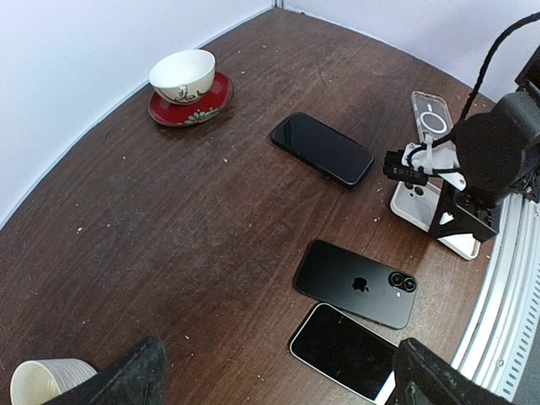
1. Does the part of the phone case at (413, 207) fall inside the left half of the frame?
no
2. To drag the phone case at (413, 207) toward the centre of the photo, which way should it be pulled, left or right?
left
